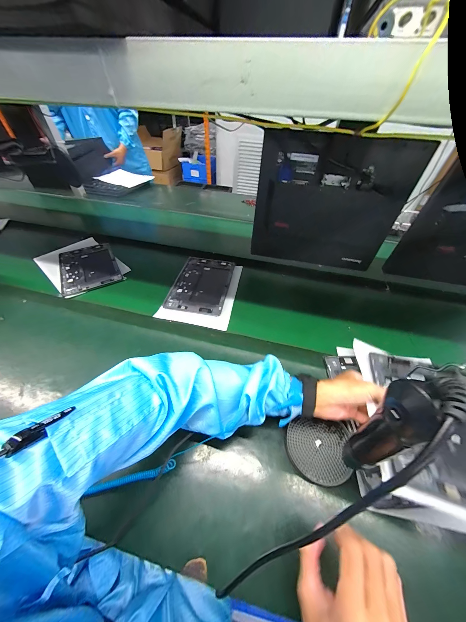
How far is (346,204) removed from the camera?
532 mm

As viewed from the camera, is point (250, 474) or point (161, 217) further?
point (161, 217)

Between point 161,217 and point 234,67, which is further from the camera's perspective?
point 161,217

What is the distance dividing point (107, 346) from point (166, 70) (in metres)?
0.50

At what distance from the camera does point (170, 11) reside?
250 millimetres

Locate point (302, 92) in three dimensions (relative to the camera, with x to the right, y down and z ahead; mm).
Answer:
(69, -216, 205)

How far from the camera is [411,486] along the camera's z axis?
0.807ft

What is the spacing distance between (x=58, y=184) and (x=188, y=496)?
182.4 centimetres

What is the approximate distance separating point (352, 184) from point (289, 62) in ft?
1.32

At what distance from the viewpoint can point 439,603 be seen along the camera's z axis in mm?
266

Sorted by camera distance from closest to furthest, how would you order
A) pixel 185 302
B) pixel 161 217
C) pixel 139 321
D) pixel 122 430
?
pixel 122 430 < pixel 139 321 < pixel 185 302 < pixel 161 217

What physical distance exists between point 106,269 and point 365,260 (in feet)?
2.76

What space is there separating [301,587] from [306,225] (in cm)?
65.4

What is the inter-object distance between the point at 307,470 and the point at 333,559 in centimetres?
11.0

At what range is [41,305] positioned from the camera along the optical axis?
575mm

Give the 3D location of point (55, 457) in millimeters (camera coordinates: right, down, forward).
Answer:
(-148, 121, 173)

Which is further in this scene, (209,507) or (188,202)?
(188,202)

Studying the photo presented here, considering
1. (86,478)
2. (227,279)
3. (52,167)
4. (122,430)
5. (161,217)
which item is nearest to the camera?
(86,478)

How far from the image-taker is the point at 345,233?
0.59 metres

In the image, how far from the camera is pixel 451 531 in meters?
0.31

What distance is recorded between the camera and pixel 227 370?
0.33 m

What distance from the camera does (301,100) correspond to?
0.687 ft

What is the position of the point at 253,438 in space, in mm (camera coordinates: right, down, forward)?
(38, 236, 385)
